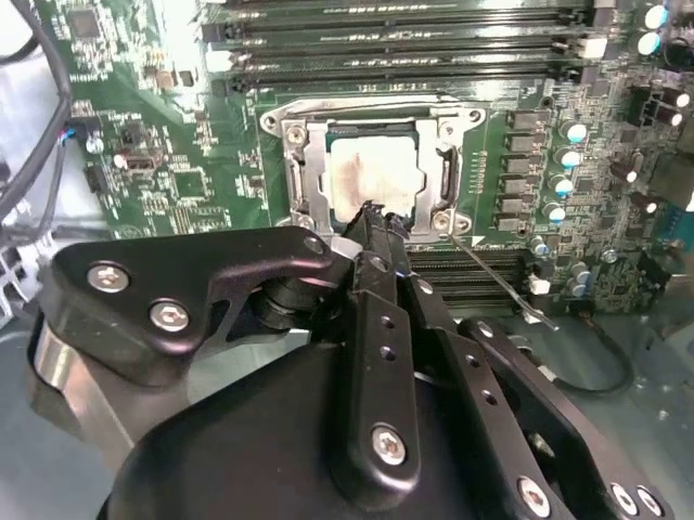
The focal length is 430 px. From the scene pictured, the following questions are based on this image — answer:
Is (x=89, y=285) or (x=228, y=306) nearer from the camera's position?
(x=89, y=285)

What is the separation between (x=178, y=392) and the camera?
0.230 feet

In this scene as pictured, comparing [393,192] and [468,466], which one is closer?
[468,466]

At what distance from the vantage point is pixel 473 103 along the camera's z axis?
0.631 feet

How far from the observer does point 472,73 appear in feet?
0.608

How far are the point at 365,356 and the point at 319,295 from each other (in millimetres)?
36

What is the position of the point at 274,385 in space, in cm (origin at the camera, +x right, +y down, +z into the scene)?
(-1.2, 2.1, 7.2)

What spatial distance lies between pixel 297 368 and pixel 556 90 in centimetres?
17.8

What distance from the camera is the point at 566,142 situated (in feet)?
0.656

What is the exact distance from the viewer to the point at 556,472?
89 millimetres

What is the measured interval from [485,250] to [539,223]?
0.030 m

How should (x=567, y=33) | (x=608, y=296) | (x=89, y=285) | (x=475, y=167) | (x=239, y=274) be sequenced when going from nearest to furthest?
(x=89, y=285) → (x=239, y=274) → (x=567, y=33) → (x=475, y=167) → (x=608, y=296)

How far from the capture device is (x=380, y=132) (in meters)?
0.197

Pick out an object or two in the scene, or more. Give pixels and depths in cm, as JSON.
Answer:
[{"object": "pale square chip", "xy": [374, 174], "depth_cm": 20.4}, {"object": "silver-grey metal frame cover", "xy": [306, 174], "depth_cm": 20.6}]

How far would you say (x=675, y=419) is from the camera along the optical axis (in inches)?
7.43

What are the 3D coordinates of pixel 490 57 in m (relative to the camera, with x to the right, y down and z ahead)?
(0.062, -0.085, 0.181)

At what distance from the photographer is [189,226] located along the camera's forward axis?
23.0cm
